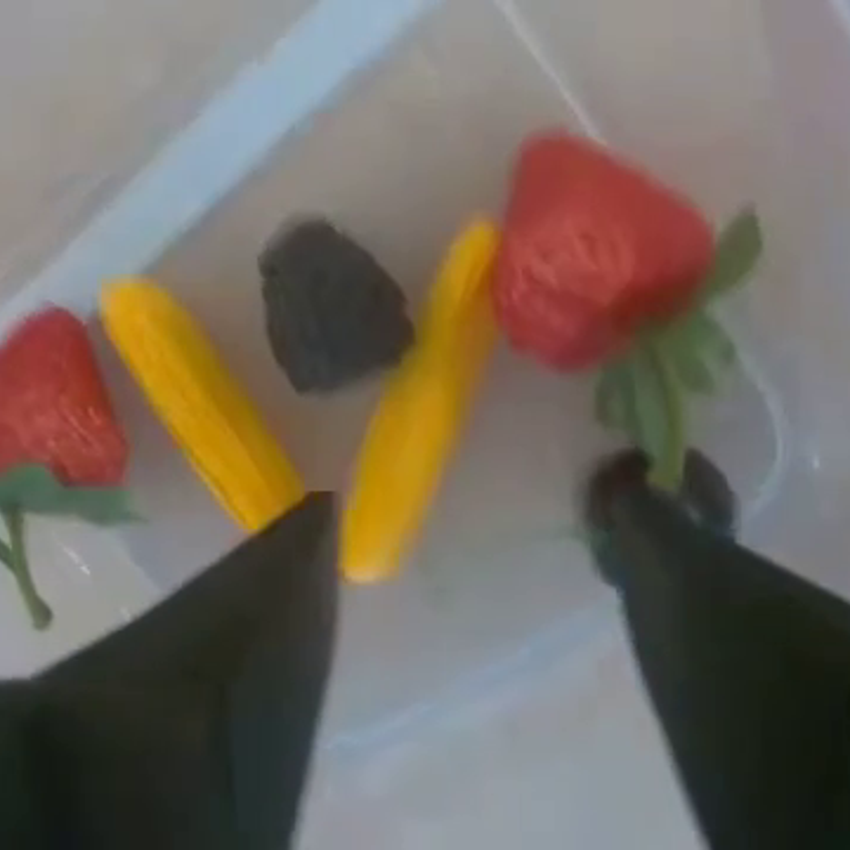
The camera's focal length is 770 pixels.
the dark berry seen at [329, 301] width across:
2.2 centimetres
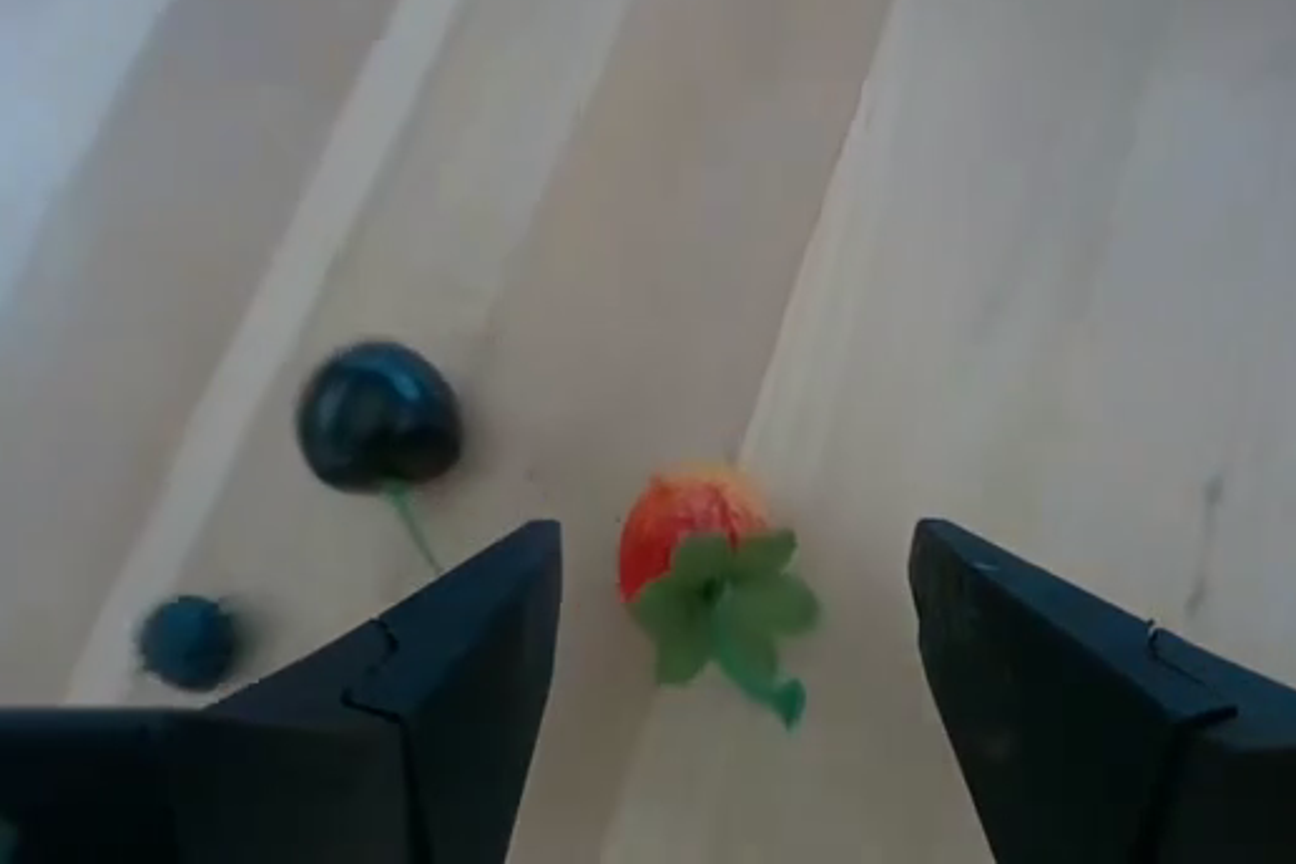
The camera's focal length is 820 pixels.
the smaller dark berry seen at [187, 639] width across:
1.5 centimetres
